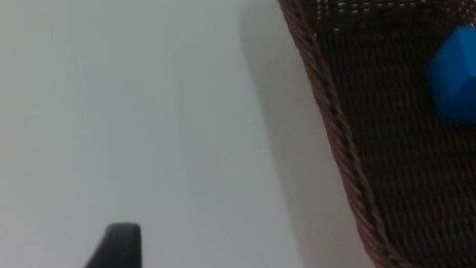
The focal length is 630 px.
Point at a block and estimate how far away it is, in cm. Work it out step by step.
Position in the image: (460, 75)
Edge pixels: (455, 29), (455, 121)
Span in pixels = 121 - 29 = 92 px
Physical span ≈ 6.8 cm
Distance = focal length · physical span / span in pixels = 630 · 6.8 / 92 = 46.6 cm
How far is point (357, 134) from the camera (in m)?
0.482
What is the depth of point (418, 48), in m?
0.541
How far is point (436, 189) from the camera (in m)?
0.451
